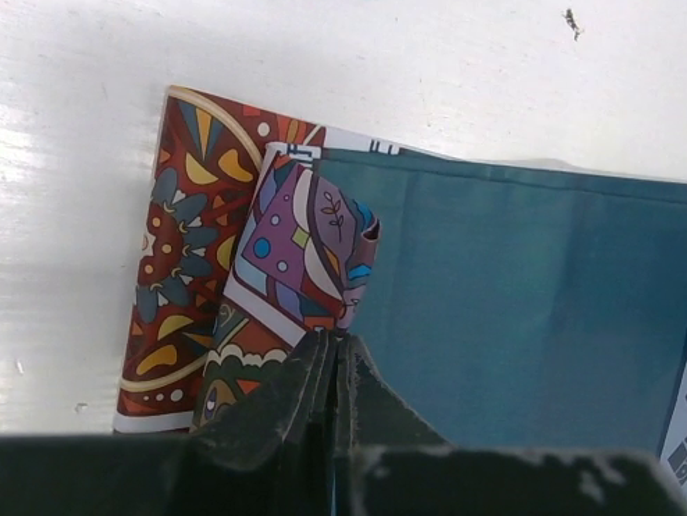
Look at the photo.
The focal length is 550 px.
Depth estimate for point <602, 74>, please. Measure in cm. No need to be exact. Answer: 22cm
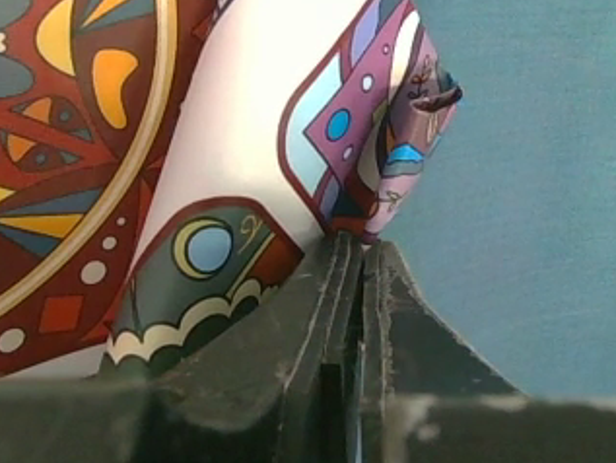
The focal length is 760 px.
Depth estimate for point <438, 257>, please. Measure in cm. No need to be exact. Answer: 17cm
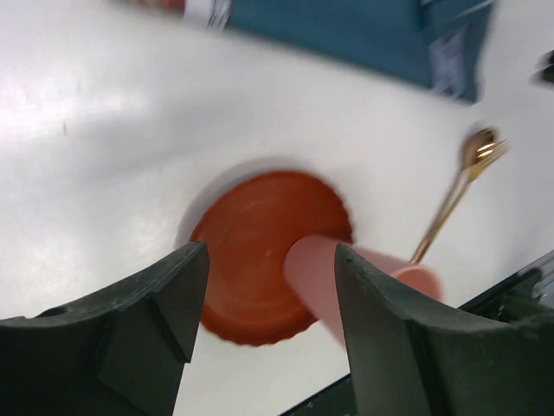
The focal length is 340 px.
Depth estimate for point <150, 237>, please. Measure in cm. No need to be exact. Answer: 28cm
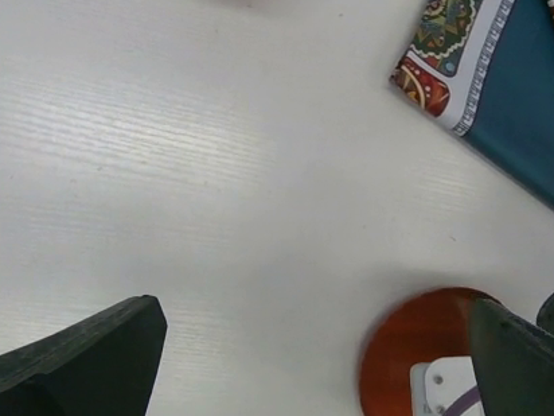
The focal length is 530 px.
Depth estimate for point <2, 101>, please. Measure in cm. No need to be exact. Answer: 39cm
